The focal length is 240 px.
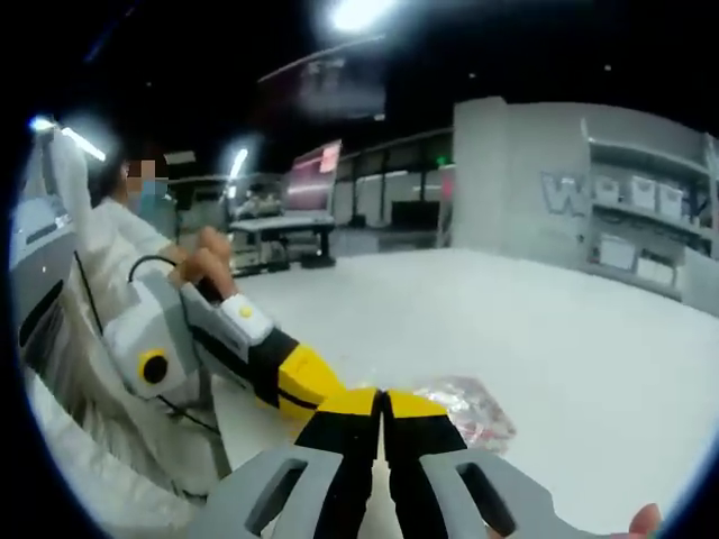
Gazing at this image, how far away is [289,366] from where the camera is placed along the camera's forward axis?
118 mm

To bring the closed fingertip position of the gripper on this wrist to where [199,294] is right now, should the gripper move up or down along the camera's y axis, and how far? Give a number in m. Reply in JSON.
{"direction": "up", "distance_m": 0.045}

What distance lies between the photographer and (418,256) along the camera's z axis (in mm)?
869

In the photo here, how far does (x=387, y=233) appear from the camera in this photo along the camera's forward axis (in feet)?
8.162

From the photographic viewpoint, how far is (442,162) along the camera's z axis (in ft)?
10.784

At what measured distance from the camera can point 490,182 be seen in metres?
2.510

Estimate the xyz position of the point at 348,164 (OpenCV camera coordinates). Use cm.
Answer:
(-52.6, -241.1, 463.1)

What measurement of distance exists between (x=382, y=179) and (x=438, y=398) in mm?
4373

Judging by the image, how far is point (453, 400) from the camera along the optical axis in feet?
0.555

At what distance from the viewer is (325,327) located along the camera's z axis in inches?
11.78

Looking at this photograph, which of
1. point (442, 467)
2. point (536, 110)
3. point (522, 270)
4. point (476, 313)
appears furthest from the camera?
point (536, 110)

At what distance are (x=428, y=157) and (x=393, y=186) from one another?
84.9cm

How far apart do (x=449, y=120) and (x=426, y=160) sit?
796mm

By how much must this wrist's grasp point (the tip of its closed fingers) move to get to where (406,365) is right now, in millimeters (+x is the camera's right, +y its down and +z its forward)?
(21, 31, 96)

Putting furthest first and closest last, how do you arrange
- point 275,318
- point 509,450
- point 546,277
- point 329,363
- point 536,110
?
point 536,110 → point 546,277 → point 275,318 → point 329,363 → point 509,450

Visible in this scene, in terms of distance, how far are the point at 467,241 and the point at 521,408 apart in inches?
116.20

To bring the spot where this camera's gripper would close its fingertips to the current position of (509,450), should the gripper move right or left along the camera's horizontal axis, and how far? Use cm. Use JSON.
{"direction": "right", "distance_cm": 8.1}

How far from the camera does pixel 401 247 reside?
265.9 centimetres

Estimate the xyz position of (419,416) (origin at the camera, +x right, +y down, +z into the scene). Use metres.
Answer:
(0.018, 0.053, 0.079)

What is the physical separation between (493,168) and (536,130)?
833mm

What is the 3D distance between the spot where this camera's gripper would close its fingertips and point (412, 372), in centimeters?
9.5

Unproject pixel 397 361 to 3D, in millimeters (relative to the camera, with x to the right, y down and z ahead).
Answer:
(24, 84, 231)

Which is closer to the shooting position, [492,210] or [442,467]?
[442,467]

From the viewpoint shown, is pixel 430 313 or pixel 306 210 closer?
pixel 430 313

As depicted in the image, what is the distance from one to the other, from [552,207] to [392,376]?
2.891m

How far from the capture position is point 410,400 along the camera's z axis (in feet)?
0.310

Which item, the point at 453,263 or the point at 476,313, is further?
the point at 453,263
